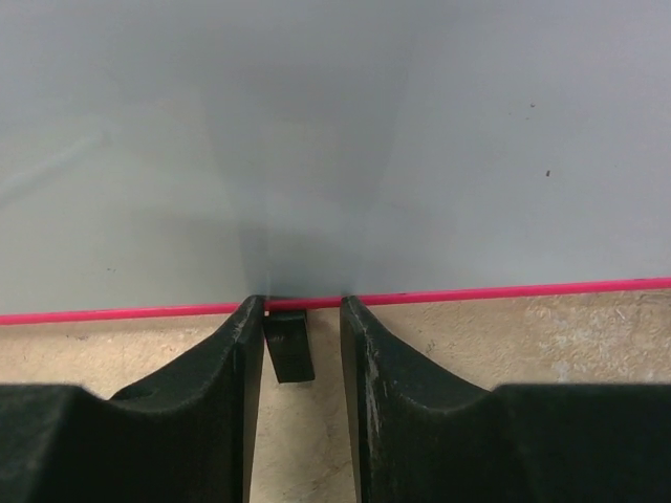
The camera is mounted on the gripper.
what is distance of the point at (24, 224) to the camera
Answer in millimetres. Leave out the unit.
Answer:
121
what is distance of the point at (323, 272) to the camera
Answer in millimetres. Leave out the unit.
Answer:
141
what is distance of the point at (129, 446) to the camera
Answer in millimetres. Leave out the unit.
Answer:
42
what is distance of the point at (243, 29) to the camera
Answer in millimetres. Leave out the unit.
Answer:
85
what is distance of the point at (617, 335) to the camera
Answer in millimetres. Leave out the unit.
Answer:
164
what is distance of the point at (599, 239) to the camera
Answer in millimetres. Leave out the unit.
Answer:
135
